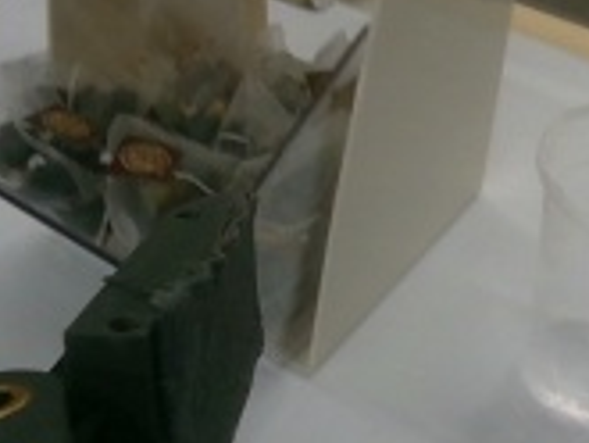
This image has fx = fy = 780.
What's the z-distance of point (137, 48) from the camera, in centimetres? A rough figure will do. About 31 cm
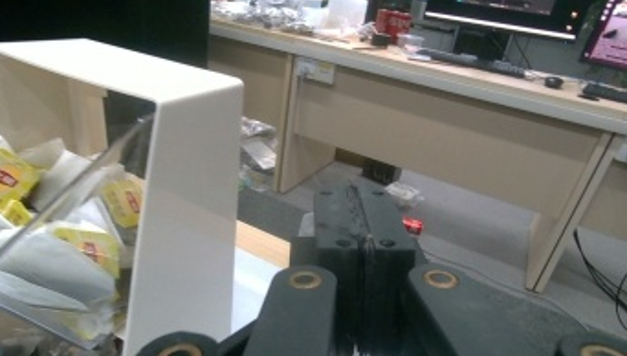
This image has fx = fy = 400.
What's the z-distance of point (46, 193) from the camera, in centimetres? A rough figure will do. About 23 cm
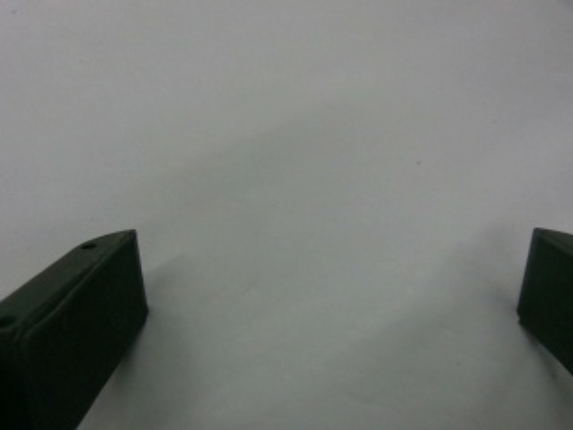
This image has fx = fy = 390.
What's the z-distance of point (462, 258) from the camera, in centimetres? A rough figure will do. About 11 cm
